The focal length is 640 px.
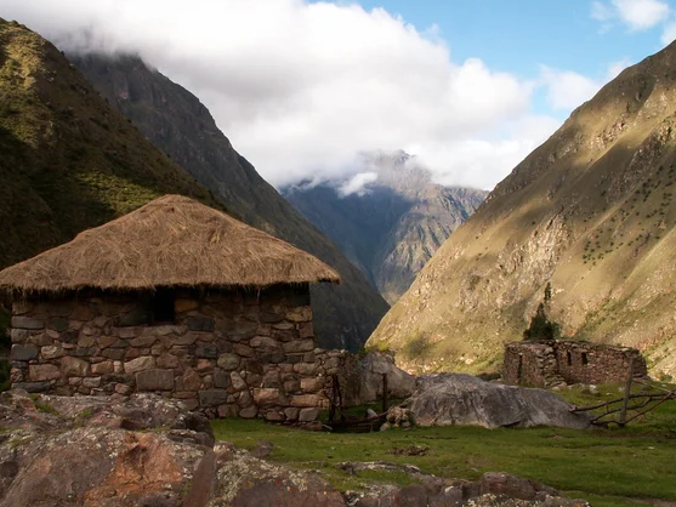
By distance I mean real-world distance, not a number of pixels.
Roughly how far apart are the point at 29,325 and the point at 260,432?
179 inches

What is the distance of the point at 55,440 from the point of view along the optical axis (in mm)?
4968

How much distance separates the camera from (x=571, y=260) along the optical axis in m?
76.7

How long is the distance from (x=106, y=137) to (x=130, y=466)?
5254cm

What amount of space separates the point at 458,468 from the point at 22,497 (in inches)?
214

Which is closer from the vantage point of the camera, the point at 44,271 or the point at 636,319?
the point at 44,271

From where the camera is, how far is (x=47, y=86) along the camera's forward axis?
53143 mm

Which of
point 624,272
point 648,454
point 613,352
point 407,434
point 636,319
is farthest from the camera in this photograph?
point 624,272

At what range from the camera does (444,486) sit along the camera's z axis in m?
3.98

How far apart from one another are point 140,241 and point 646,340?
4500cm

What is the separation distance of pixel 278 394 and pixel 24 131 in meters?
42.3

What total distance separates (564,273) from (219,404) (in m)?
70.4

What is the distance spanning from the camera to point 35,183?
43.9 m

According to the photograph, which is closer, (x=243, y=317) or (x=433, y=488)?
(x=433, y=488)

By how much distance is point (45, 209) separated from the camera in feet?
136

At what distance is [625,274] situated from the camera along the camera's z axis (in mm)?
64223

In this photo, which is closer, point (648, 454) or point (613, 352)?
point (648, 454)

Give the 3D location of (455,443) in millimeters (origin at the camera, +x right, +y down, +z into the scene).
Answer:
(1982, 3202, 10754)

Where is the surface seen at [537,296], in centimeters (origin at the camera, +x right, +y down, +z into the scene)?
(2470, 536, 7946)

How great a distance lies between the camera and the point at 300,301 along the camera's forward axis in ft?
39.9

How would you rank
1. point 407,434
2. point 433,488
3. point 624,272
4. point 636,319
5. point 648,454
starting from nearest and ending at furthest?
point 433,488
point 648,454
point 407,434
point 636,319
point 624,272

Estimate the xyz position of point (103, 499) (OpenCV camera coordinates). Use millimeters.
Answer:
(-1636, 1716, 4416)

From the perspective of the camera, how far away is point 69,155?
4766 cm
